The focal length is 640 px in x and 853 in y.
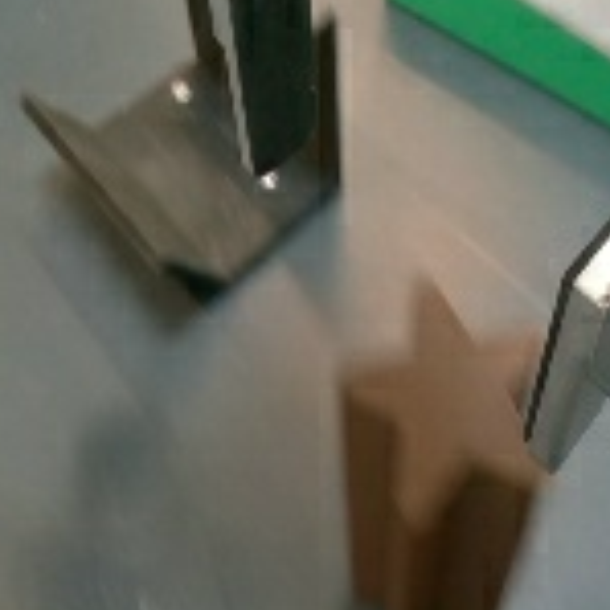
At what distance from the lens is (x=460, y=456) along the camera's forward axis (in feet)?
0.470

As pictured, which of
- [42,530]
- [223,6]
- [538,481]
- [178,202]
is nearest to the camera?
[538,481]

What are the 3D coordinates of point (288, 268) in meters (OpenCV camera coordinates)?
(-0.007, -0.013, 0.316)

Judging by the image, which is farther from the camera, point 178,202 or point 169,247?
point 178,202

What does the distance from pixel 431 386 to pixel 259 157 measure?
2.66 inches

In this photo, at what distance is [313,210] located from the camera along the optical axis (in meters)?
0.332

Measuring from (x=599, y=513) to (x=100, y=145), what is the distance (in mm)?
278

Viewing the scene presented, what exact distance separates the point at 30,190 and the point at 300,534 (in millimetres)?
214

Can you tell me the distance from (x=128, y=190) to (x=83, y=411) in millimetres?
83

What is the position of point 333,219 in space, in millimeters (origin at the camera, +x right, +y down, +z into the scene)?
(15, -32, 331)

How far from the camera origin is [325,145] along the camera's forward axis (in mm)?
324

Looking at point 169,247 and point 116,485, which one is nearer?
point 116,485

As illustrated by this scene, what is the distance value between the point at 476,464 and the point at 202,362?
17.2 centimetres

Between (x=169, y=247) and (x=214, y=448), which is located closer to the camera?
(x=214, y=448)

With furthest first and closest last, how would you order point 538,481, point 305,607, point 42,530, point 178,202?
point 178,202
point 42,530
point 305,607
point 538,481

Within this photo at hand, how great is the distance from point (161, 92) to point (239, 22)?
23.5 cm

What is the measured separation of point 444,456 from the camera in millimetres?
144

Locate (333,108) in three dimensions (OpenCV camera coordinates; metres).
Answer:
(0.014, -0.069, 0.309)

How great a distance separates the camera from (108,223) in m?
0.342

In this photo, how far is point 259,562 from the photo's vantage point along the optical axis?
0.793 feet

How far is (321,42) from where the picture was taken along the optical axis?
0.954ft

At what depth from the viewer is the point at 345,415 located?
0.162 m

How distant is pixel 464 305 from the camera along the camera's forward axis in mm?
295
